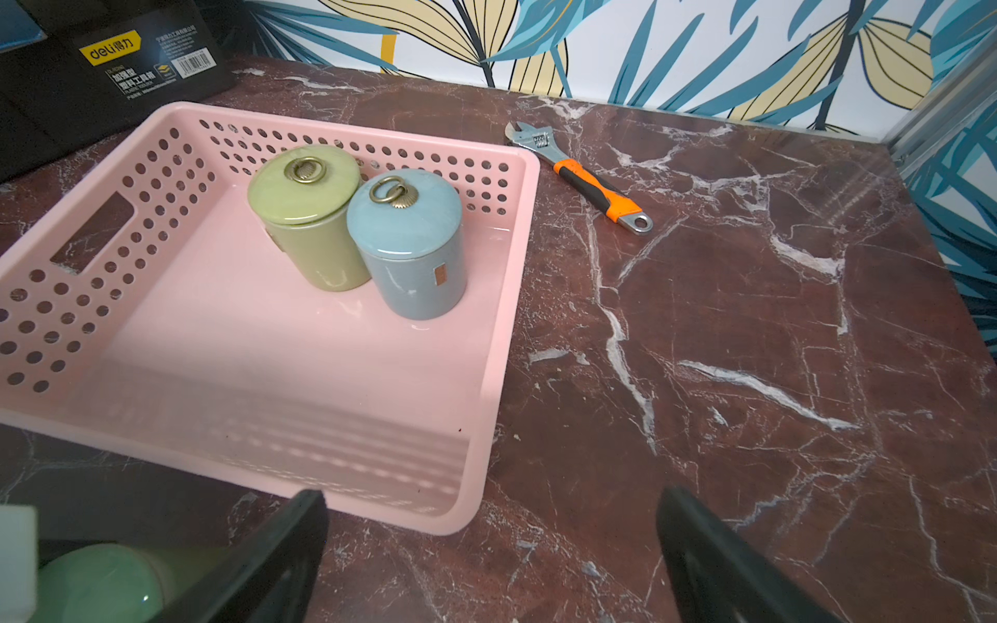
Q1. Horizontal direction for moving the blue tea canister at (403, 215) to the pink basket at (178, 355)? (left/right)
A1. Left.

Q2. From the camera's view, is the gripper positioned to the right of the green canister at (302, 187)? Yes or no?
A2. Yes.

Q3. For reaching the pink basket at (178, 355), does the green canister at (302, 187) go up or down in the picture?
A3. Down.

